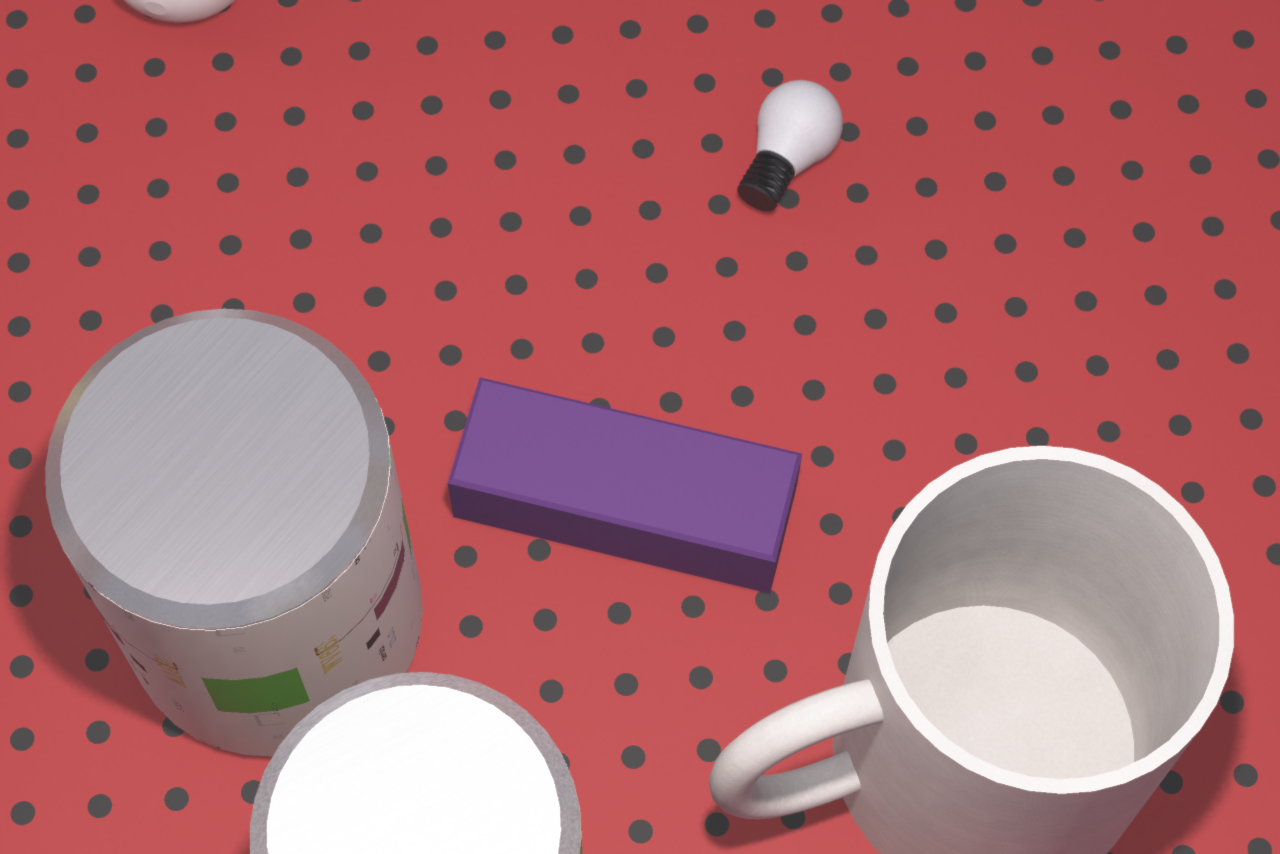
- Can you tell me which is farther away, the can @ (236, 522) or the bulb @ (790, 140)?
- It's the bulb.
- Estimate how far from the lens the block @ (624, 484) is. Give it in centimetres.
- Around 65.2cm.
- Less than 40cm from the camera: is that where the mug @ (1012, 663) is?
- No
